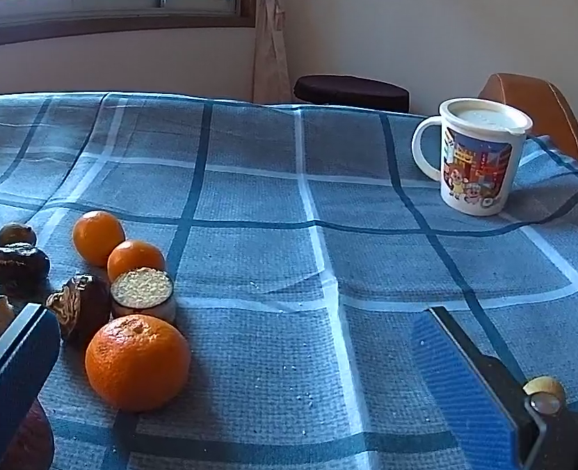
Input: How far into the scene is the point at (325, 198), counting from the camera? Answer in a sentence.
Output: The camera sees the point at (325, 198) at a depth of 400 mm.
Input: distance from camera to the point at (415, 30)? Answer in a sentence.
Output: The photo places the point at (415, 30) at a depth of 2147 mm.
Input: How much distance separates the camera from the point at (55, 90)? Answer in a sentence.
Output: The point at (55, 90) sits 1276 mm from the camera.
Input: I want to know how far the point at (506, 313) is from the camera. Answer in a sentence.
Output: The range from the camera to the point at (506, 313) is 265 mm.
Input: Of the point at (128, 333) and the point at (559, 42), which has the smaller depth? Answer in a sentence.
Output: Of the point at (128, 333) and the point at (559, 42), the camera is closer to the point at (128, 333).
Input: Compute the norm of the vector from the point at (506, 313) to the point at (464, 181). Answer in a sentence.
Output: Taking depth into account, the point at (506, 313) and the point at (464, 181) are 164 mm apart.
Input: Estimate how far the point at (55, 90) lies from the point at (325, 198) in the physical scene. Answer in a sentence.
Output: distance from the point at (325, 198) to the point at (55, 90) is roughly 1304 mm
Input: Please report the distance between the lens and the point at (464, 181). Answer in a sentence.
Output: Seen from the camera, the point at (464, 181) lies at a depth of 389 mm.
